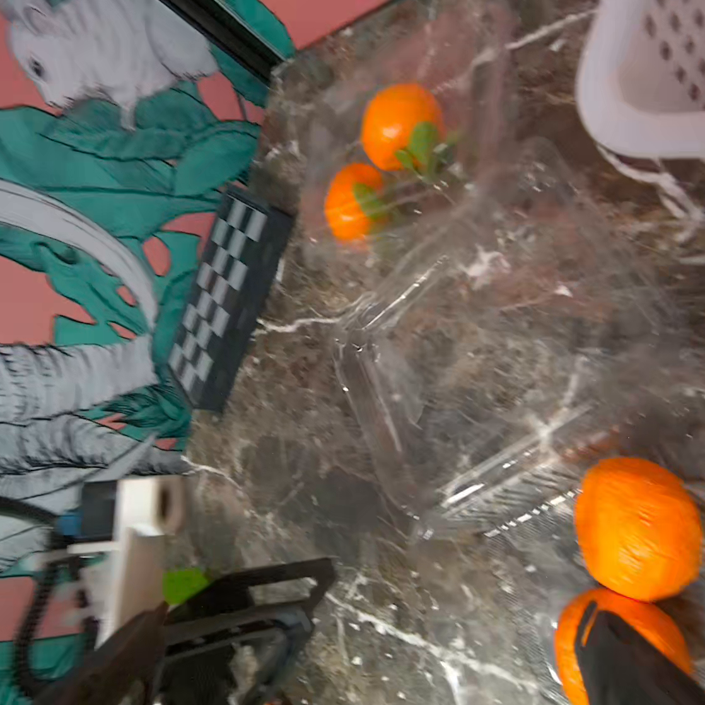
<question>The gripper is over the small round bright-orange fruit at (403, 106) and must go to the orange at (635, 508). Which way across the image should it move, left or right?</question>
<answer>Right</answer>
<question>A laser rangefinder at the camera fires one pulse that strikes both the orange at (635, 508) and the small round bright-orange fruit at (403, 106). Does the reflection off the orange at (635, 508) come back earlier?</question>
<answer>Yes</answer>
<question>Placing cropped thumbnails of the orange at (635, 508) and the small round bright-orange fruit at (403, 106) side by side in their original left-to-right order, which would be at the left end, the orange at (635, 508) or the small round bright-orange fruit at (403, 106)?</question>
<answer>The small round bright-orange fruit</answer>
